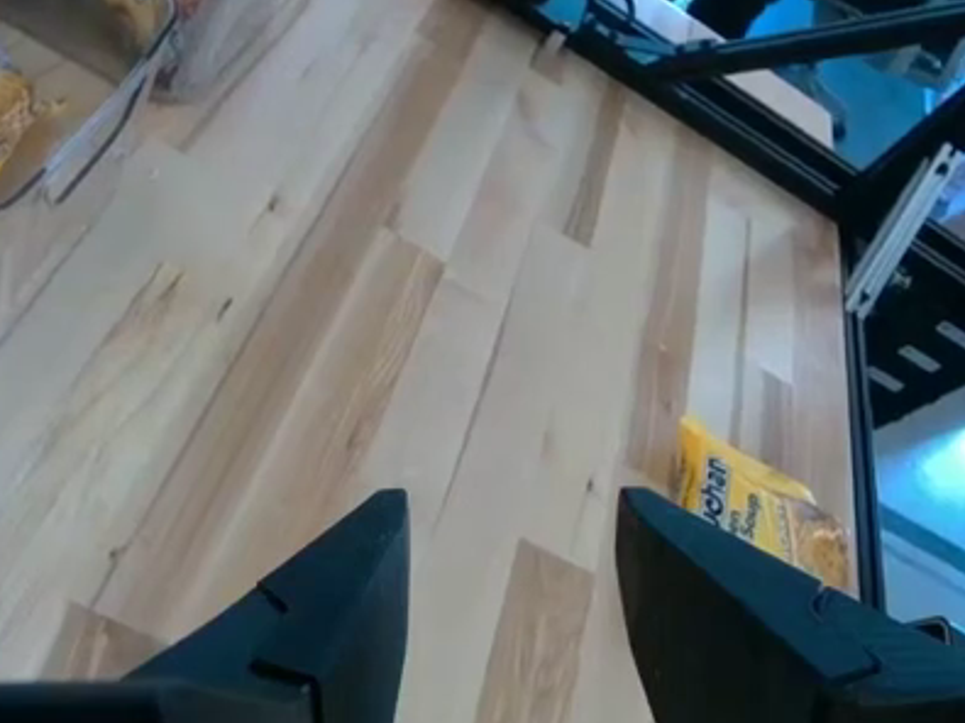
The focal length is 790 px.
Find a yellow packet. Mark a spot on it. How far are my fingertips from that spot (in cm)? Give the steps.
Where the fingertips would meet: at (512, 528), depth ≈ 11.0 cm
Yellow packet: at (763, 509), depth ≈ 44.1 cm
Forward = object depth - fingertip depth = 44.1 - 11.0 = 33.1 cm
Right of the fingertips ≈ 17.1 cm
Down from the fingertips ≈ 4.8 cm
Straight-line distance = sqrt(forward^2 + right^2 + down^2) = sqrt(33.1^2 + 17.1^2 + 4.8^2) = 37.6 cm
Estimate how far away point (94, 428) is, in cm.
33.7
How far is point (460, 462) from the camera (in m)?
0.410
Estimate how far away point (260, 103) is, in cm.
47.6
